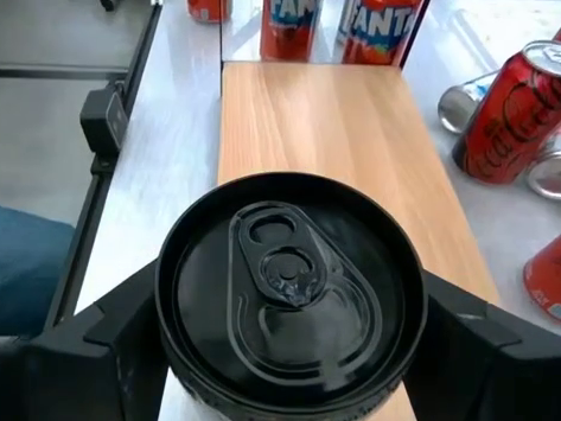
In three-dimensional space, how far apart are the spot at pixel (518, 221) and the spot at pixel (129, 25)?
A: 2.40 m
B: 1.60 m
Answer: A
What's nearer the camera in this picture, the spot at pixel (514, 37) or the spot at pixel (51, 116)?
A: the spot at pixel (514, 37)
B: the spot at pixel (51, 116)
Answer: A
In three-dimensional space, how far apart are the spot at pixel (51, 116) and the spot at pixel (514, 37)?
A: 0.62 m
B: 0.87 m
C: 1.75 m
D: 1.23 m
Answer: C
